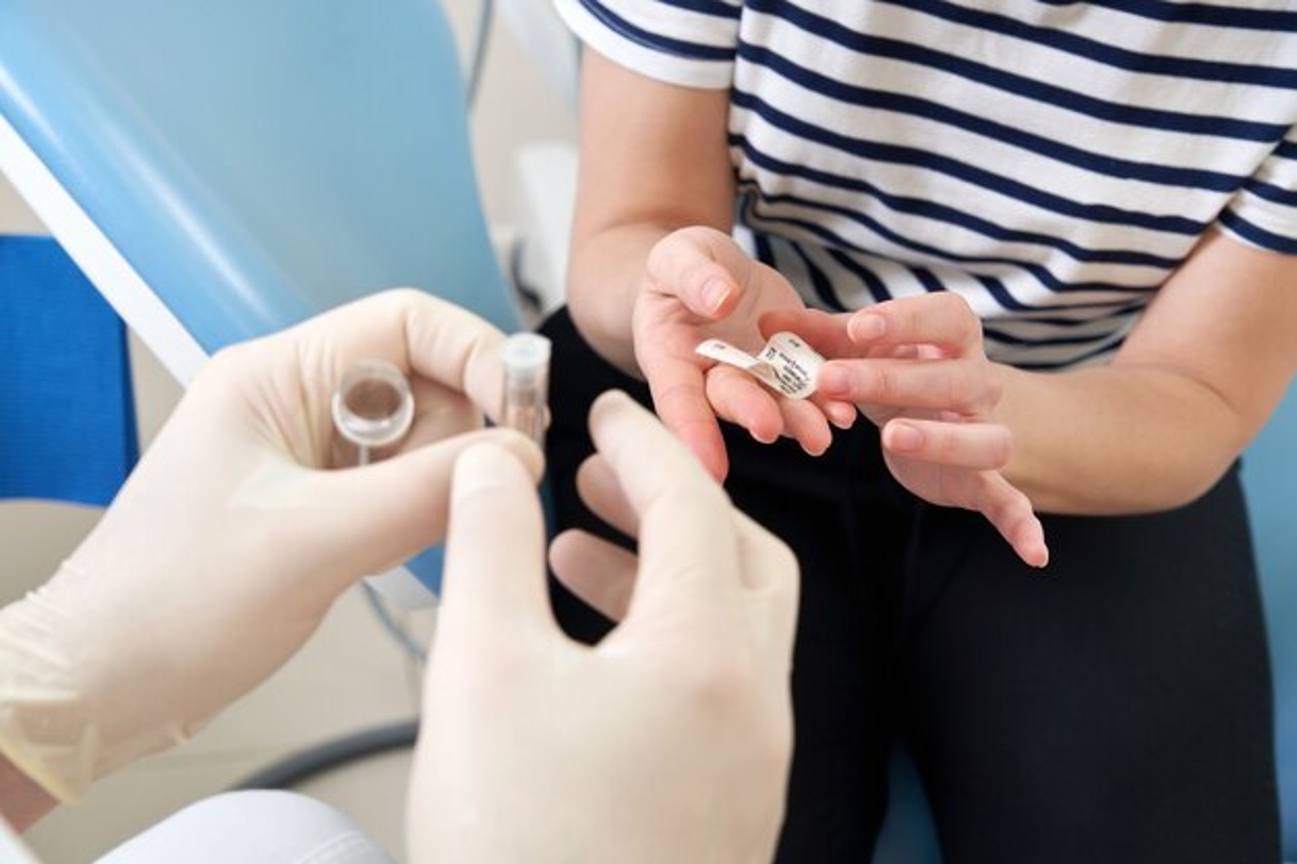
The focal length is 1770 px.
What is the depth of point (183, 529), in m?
0.59
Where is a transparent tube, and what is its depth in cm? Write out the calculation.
Location: (525, 384)
Edges: (525, 334), (525, 434)
Size in the image = 434 − 334 = 100 px
Physical size ≈ 3.3 cm
Distance = focal length × physical size / size in the image = 1770 × 3.3 / 100 = 58.4 cm
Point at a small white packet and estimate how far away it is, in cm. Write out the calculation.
Location: (773, 363)
Edges: (695, 349), (817, 371)
Size in the image = √((817 − 695)² + (371 − 349)²) = 124 px
Physical size ≈ 4.4 cm
Distance = focal length × physical size / size in the image = 1770 × 4.4 / 124 = 62.8 cm
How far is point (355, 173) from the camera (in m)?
0.78
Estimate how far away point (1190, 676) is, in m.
0.82
